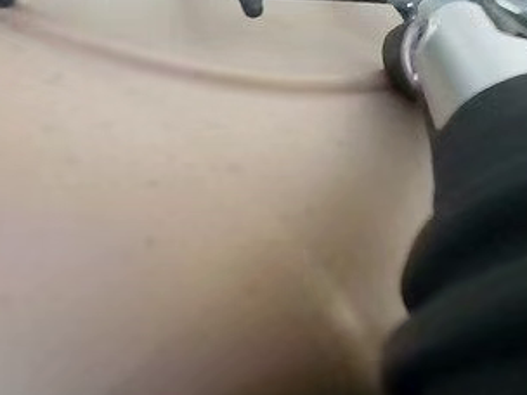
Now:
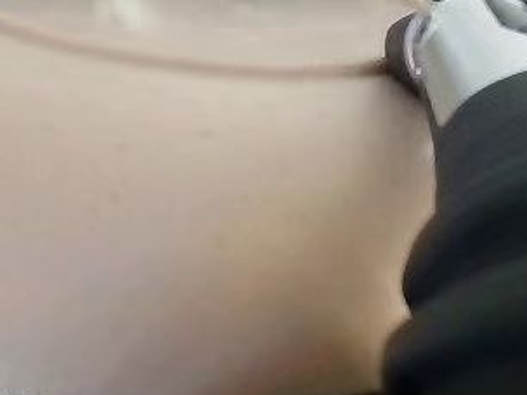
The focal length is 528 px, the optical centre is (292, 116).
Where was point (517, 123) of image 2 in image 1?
on the gripper
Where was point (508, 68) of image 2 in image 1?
on the gripper
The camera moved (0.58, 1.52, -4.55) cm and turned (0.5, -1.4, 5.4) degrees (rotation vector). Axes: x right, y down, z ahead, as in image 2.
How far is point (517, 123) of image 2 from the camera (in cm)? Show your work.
Match in image 1: it moves with the camera, so can't triangulate
Depth by eye ≈ 6.6 cm
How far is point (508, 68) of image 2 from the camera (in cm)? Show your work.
Match in image 1: it moves with the camera, so can't triangulate
Depth by eye ≈ 7.7 cm
